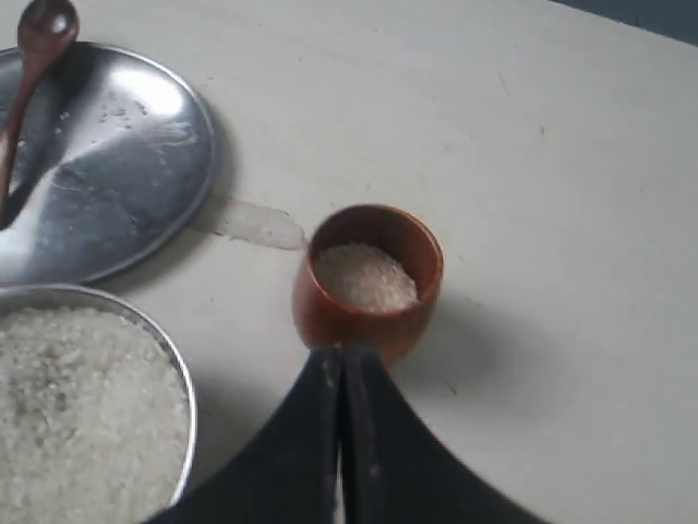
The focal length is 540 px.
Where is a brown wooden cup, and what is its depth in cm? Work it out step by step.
Location: (325, 321)
Opposite edges: (302, 267), (437, 295)
Span in the image = √((437 − 302)² + (295 − 267)²) = 138 px
True span ≈ 6.5 cm
Depth = focal length × true span ÷ span in the image = 540 × 6.5 ÷ 138 = 25.4 cm
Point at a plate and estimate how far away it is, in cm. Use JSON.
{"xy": [112, 174], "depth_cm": 36.0}
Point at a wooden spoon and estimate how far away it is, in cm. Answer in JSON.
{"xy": [49, 24], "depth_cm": 38.5}
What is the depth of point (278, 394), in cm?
29.5
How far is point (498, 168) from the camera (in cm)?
40.4
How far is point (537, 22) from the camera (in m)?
0.509
